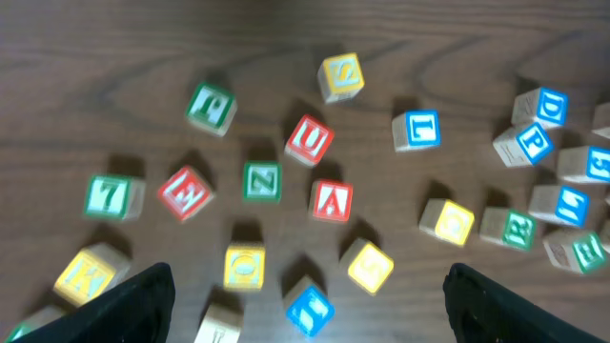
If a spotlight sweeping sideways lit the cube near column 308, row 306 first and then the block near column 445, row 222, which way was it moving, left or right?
right

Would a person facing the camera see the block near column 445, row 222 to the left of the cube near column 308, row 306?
yes

